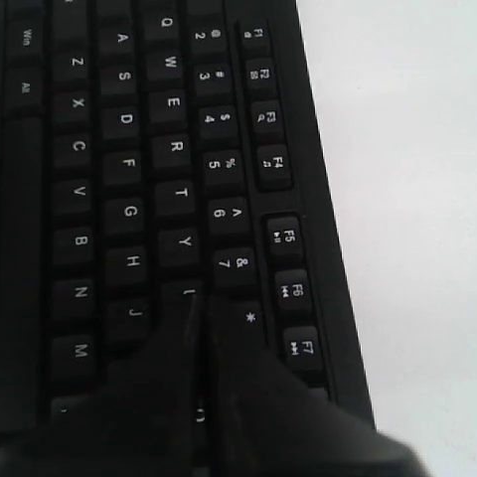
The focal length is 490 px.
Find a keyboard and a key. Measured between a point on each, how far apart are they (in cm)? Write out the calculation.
Keyboard: at (140, 174), depth ≈ 18.2 cm
Key: at (72, 295), depth ≈ 17.0 cm
Gap across the image ≈ 4.9 cm
Depth gap = 18.2 - 17.0 = 1.2 cm
Straight-line distance = √(gap across the image² + depth gap²) = √(4.9² + 1.2²) = 5.0 cm
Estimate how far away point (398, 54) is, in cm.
21.9
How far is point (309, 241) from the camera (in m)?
0.17
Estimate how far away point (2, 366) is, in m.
0.17
